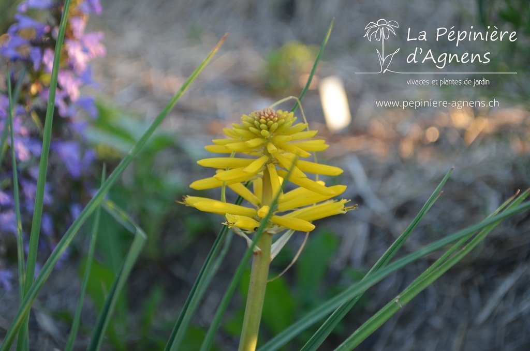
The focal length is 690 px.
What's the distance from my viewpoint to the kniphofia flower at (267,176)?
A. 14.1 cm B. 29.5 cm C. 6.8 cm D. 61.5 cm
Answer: B
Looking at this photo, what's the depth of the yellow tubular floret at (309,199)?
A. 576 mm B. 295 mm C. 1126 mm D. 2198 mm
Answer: B
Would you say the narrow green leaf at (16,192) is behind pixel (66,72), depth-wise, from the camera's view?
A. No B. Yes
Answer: A
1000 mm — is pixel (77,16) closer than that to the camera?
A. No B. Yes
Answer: B
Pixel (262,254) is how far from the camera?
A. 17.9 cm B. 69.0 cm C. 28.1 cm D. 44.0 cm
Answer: C
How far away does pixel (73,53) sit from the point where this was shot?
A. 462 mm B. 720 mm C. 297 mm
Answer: A
